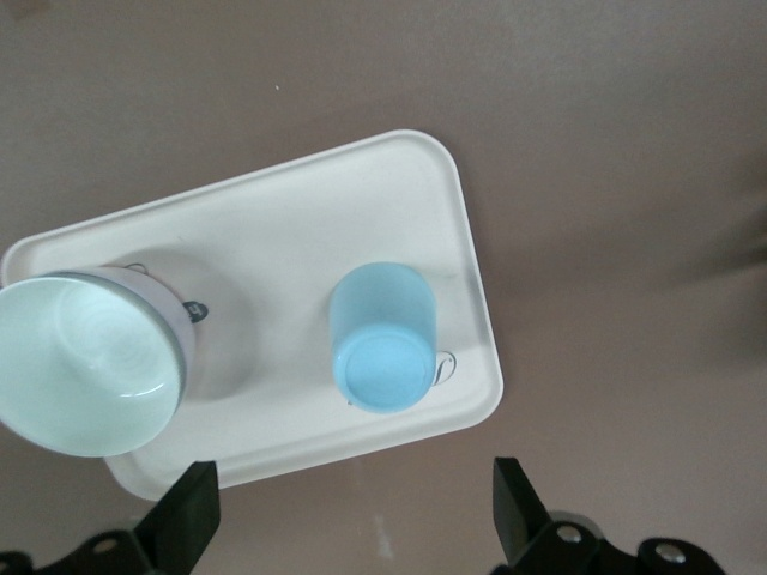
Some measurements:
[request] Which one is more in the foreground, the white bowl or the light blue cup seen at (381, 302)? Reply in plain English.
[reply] The light blue cup is closest.
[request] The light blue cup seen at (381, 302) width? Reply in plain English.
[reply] It's about 57 mm across.
